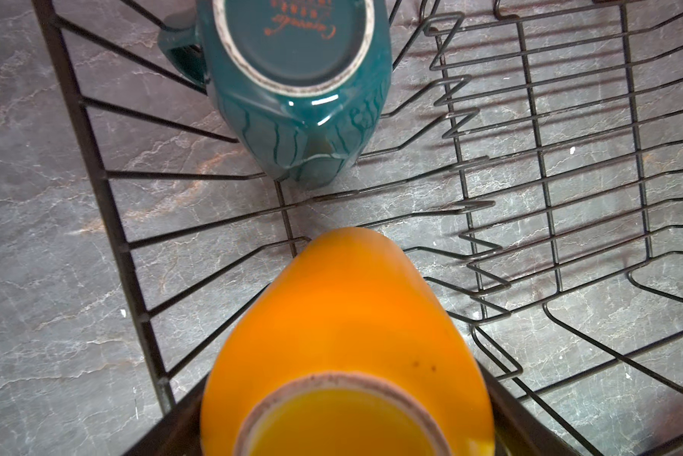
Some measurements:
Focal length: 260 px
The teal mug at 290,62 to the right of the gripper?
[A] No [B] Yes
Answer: A
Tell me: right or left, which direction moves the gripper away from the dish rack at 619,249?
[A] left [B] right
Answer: A
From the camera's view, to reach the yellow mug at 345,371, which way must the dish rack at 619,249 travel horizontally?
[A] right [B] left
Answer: B
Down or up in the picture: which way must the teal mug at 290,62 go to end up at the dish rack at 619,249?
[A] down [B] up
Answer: A
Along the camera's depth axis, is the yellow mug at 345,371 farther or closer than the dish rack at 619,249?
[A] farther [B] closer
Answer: B
